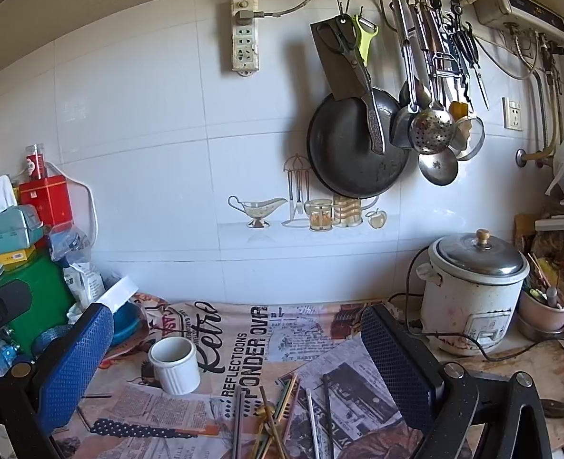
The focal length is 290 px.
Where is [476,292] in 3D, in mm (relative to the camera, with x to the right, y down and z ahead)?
(380, 118, 467)

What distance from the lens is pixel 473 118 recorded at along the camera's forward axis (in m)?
0.513

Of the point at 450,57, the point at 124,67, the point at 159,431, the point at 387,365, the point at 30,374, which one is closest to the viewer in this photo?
the point at 30,374

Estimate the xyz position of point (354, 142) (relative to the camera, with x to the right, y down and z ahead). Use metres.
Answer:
(0.145, -0.166, 0.546)

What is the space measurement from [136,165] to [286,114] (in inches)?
14.71

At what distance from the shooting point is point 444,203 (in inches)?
26.02

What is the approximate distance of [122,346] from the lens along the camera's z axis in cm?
57.5

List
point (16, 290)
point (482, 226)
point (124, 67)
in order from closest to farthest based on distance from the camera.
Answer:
point (16, 290)
point (124, 67)
point (482, 226)

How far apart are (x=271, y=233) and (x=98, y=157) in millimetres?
478

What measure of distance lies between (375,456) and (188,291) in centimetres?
59.0

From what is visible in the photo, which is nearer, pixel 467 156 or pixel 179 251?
pixel 467 156

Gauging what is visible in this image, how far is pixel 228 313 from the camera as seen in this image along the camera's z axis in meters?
0.717

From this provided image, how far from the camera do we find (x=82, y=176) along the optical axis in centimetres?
63.5

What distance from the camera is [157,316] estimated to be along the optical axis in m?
0.710

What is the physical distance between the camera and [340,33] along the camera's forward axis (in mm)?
473

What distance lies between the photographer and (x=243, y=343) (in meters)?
0.653

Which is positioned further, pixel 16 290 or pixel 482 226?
pixel 482 226

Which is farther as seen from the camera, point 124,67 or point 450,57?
point 124,67

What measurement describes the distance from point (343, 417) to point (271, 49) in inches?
29.12

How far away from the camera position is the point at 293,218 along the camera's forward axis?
0.672 m

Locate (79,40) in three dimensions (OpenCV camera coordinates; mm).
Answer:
(-513, -512, 520)

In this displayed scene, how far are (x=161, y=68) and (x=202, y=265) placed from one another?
1.610 ft

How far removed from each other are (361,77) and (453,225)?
0.443 metres
